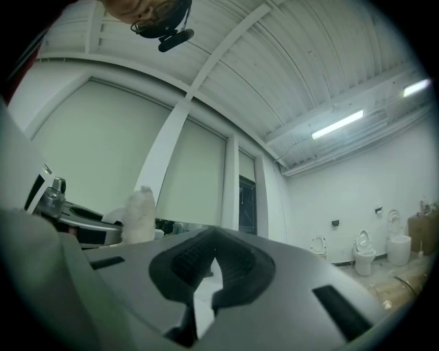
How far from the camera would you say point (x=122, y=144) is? ~31.9 inches
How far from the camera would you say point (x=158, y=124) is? ~43.8 inches
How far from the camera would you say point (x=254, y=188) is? ~77.8 inches
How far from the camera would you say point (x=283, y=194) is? ~90.4 inches
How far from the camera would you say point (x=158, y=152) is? ~34.0 inches
